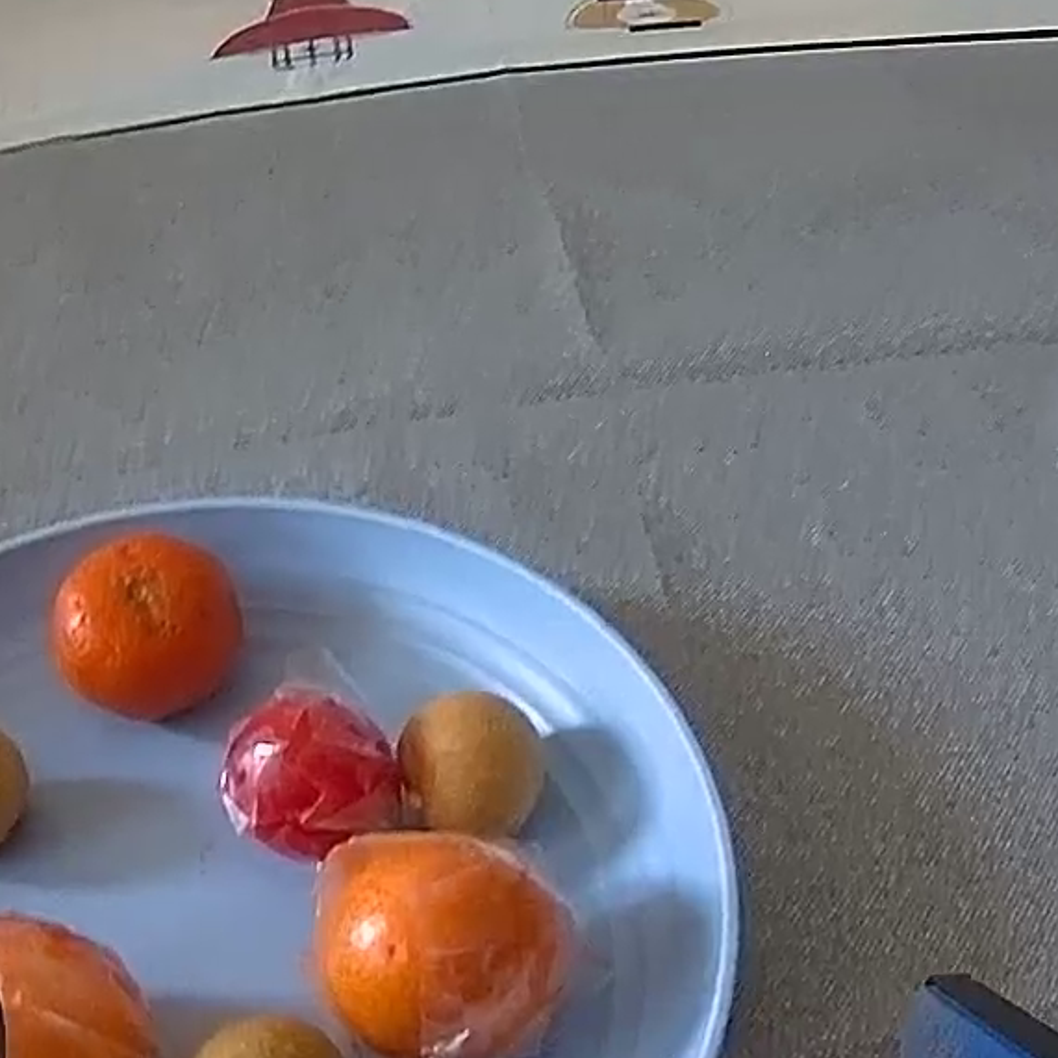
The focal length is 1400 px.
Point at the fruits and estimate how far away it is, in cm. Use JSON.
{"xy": [441, 949], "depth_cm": 20.4}
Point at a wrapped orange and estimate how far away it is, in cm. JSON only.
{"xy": [71, 1023], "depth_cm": 20.5}
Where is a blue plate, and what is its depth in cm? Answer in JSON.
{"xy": [654, 782], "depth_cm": 24.0}
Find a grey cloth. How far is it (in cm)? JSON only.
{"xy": [1025, 449], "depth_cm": 32.8}
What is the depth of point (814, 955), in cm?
23.4
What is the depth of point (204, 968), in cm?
24.0
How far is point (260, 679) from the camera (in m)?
0.286
